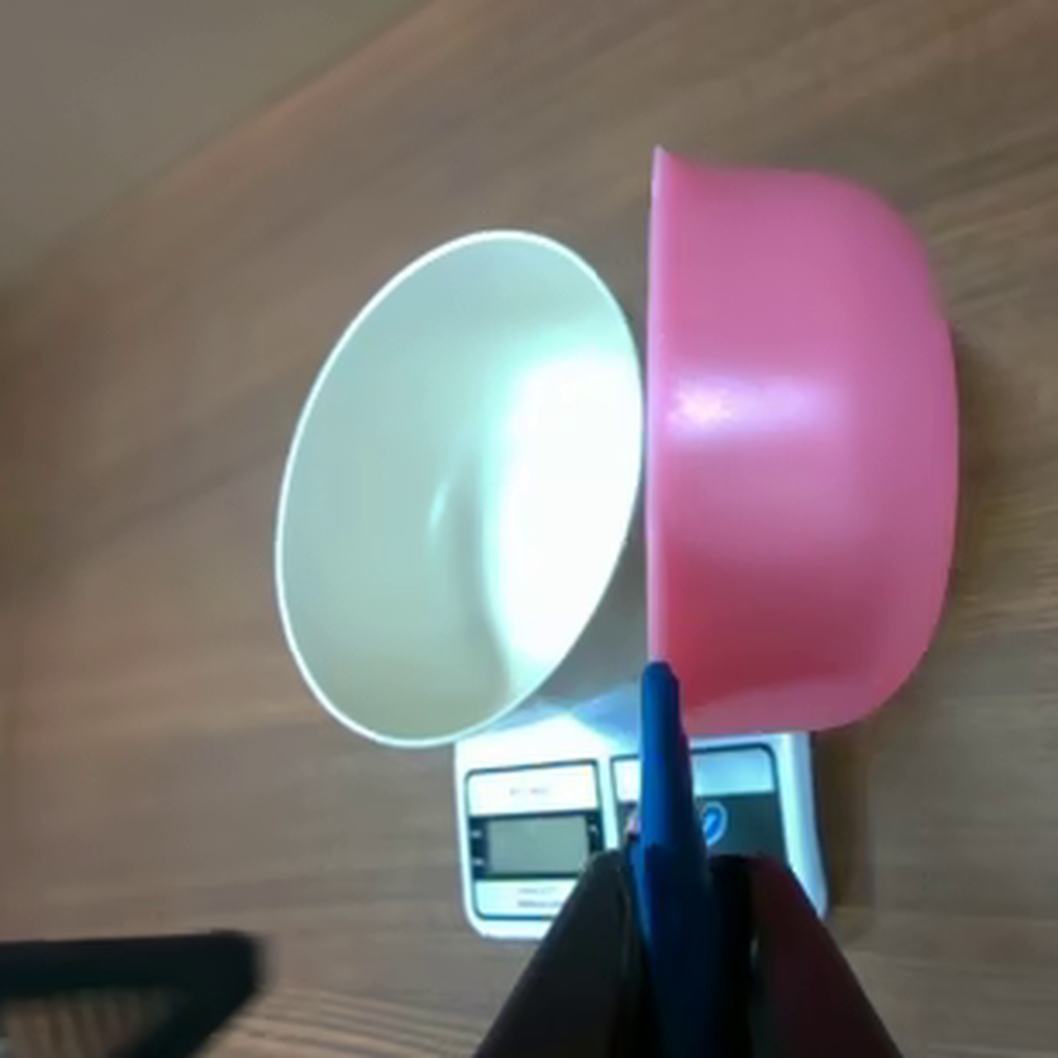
At full length, the pink scoop measures close to 0.061 m.
The estimated depth of the bowl at <466, 463> from the camera is 0.430 m.
The span of the pink scoop from edge to edge is 0.032 m.
Measured from the camera, the pink scoop is 0.111 m away.
Measured in 3D, the distance from the scale at <549, 763> to the bowl at <466, 463> is 0.117 m.
